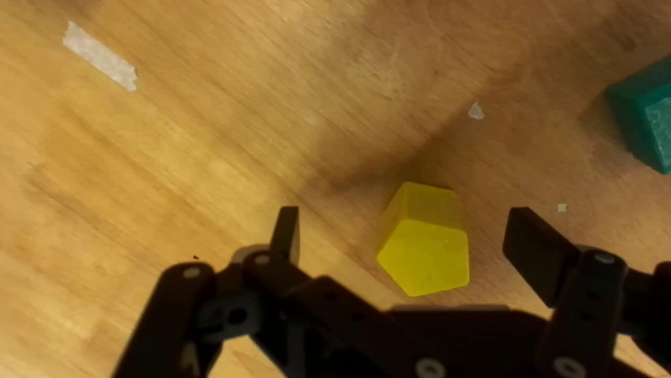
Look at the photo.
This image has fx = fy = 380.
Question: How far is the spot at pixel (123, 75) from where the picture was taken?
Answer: Depth: 0.185 m.

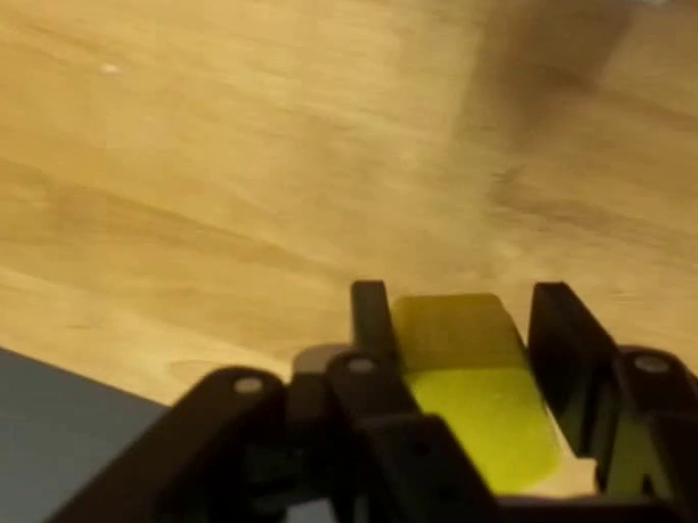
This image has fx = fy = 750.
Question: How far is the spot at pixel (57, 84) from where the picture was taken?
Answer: Depth: 0.337 m.

